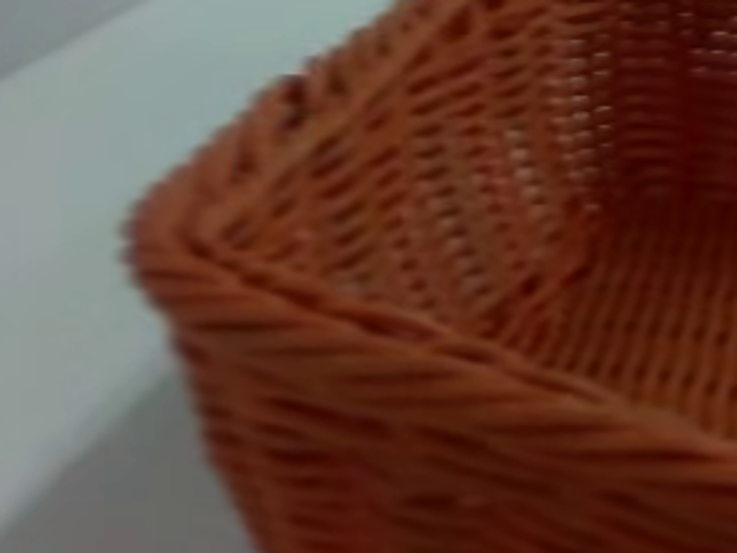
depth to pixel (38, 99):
52.7 cm.
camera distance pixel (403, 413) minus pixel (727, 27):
-22.1 cm.
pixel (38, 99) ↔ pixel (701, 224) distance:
21.7 cm.
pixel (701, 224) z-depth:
46.1 cm.
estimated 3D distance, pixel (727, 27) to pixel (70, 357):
20.2 cm.
